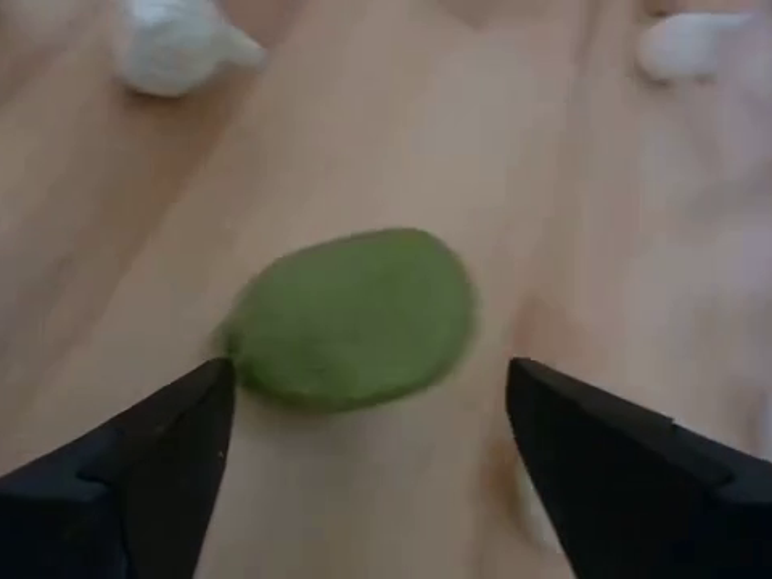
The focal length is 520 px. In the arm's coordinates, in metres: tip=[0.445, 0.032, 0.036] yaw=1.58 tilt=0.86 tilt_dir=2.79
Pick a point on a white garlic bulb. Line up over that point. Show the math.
White garlic bulb: pixel (176, 41)
Going straight down, the gripper lands at: (372, 387)
Error right in the picture ≈ -0.050 m
Error up in the picture ≈ 0.084 m
Picture right, in the arm's axes = (cos(yaw), sin(yaw)) = (cos(1.58), sin(1.58)) = (-0.009, 1.000)
Picture up, in the arm's axes = (-sin(yaw), cos(yaw)) = (-1.000, -0.009)
Move = error right × picture right + error up × picture up = -0.050 × (-0.009, 1.000) + 0.084 × (-1.000, -0.009) = (-0.084, -0.051) m
Goal = tip + move = (0.445, 0.032) + (-0.084, -0.051) = (0.361, -0.019) m
Distance to move = √((-0.084)² + (-0.051)²) = 0.098 m
Lined up to begin with (within 0.02 m)? 0.098 ≥ 0.02, so no
